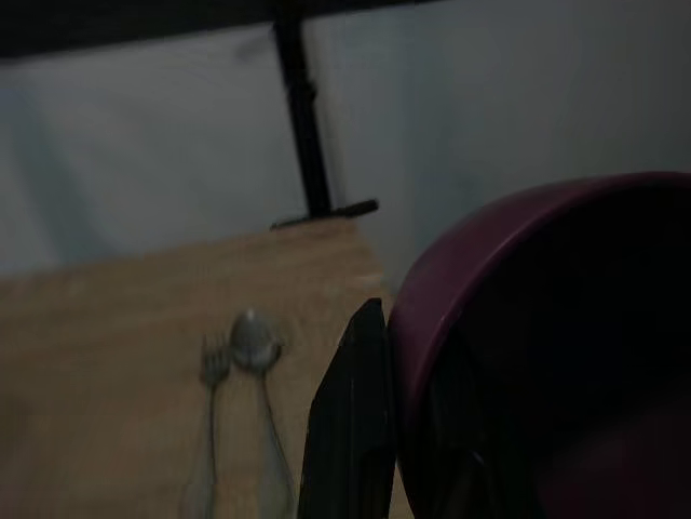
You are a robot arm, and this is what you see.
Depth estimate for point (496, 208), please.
It's 0.083 m away.
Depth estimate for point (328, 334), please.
It's 0.363 m away.
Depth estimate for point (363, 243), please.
It's 0.530 m away.
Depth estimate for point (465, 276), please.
It's 0.071 m away.
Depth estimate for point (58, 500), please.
It's 0.252 m away.
